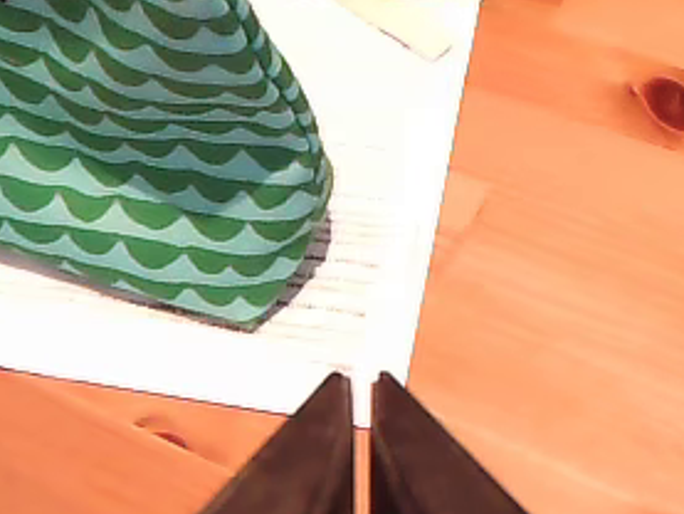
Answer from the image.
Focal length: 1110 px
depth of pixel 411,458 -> 108 millimetres
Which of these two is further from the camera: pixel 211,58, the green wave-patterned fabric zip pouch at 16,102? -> The green wave-patterned fabric zip pouch at 16,102
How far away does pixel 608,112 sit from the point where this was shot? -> 429 millimetres
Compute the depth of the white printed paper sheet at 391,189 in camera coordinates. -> 408 millimetres
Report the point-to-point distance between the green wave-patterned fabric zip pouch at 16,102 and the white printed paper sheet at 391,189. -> 136 millimetres
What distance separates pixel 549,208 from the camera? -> 400 millimetres
